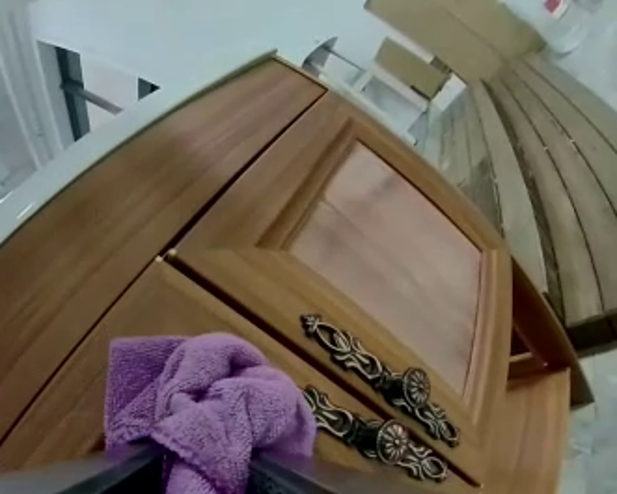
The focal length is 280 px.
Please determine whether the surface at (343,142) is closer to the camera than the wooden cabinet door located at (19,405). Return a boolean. False
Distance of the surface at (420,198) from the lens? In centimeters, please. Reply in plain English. The surface at (420,198) has a depth from the camera of 29.8 cm.
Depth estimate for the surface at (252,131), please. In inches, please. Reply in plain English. Seen from the camera, the surface at (252,131) lies at a depth of 8.6 in.
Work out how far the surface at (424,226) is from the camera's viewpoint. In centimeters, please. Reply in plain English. The surface at (424,226) appears at a camera distance of 27.6 cm.
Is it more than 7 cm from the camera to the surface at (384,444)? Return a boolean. True
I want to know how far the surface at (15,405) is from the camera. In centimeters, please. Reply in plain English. From where the picture was taken, the surface at (15,405) is about 6.2 cm away.
